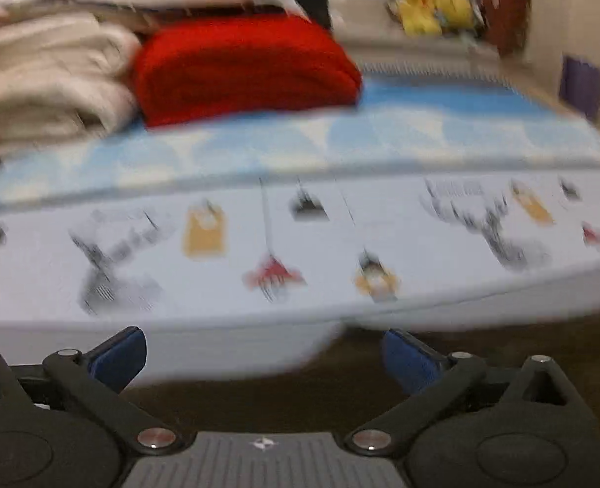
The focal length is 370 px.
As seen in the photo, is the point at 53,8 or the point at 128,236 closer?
the point at 128,236

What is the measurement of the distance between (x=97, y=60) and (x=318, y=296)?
2.643 ft

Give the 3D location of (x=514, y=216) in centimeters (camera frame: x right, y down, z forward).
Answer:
(39.6, -5.0, 59.3)

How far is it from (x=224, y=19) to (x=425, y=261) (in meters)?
0.76

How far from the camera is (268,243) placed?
539 mm

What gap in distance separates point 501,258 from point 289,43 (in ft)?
2.11

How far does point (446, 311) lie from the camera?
438mm

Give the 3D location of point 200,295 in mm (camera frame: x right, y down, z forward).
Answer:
(-128, 67, 458)

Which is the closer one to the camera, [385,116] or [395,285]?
[395,285]

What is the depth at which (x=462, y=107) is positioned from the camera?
101.3cm

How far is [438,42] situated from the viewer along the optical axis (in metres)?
1.26

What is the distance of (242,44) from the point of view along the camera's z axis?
0.74 meters

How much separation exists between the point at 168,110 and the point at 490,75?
1349 millimetres

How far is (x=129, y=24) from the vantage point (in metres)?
0.76

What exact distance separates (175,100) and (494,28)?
55.25 inches

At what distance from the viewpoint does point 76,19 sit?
26.99 inches

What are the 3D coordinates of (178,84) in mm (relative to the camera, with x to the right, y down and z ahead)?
(-284, -384, 788)

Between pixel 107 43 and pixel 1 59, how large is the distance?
0.34 m

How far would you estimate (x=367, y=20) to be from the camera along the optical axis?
1.42 meters

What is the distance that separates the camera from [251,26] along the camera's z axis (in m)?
0.78

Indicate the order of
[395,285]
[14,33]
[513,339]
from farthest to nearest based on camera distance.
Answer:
[14,33], [395,285], [513,339]

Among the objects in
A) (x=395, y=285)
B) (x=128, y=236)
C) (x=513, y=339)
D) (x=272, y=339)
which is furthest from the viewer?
(x=128, y=236)

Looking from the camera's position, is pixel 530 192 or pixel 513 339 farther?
pixel 530 192
